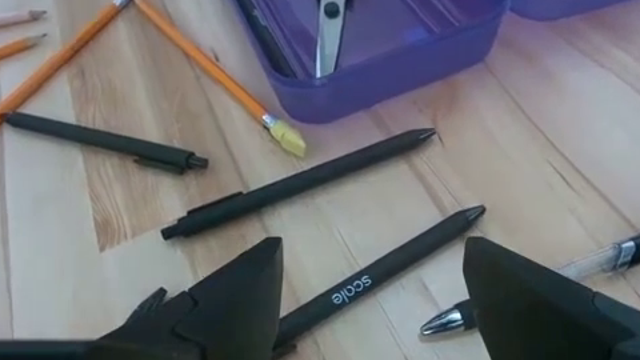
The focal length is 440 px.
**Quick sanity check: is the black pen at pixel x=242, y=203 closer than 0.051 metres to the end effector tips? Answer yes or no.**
No.

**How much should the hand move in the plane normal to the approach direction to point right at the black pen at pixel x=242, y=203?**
0.056 metres left and 0.029 metres down.

